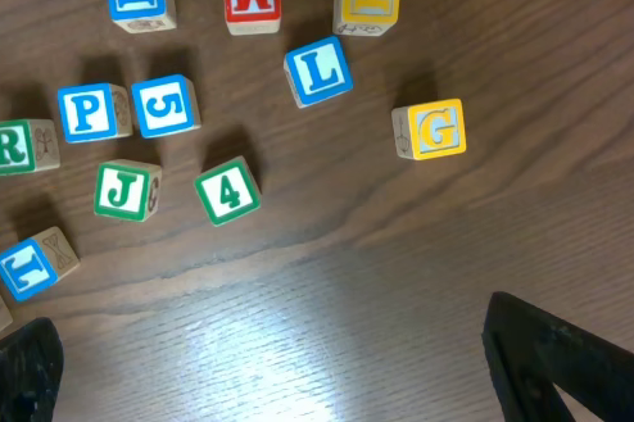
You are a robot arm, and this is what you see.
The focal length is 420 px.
Which way does the green-faced cube @ x=19, y=141 slide in the picture if it's pulled away from the wooden block @ x=430, y=127, right or left? left
Which way, left or right in the image, would the green-faced cube @ x=19, y=141 be shoved if the wooden block @ x=430, y=127 were pushed straight into it? left
